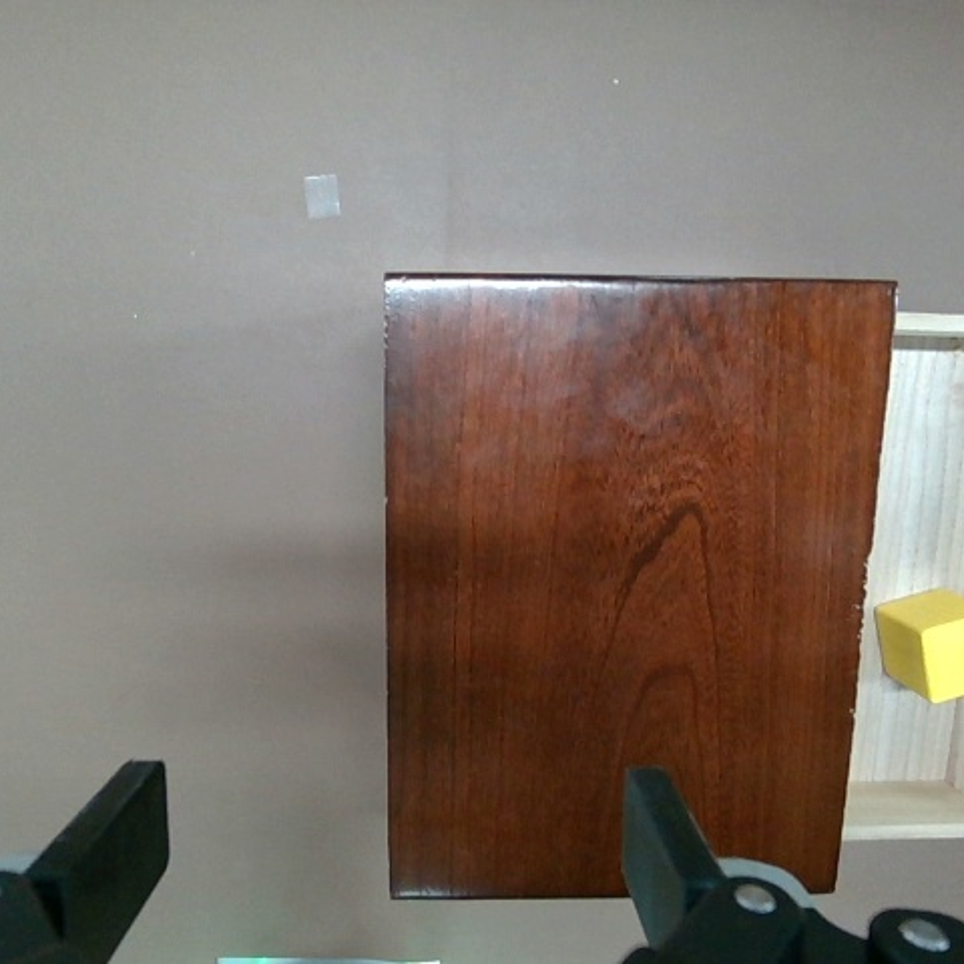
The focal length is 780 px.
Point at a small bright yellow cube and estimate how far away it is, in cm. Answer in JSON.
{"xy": [942, 641], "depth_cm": 46.5}
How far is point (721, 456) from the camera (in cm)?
39.8
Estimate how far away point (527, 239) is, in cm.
58.3
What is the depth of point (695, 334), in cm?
38.8
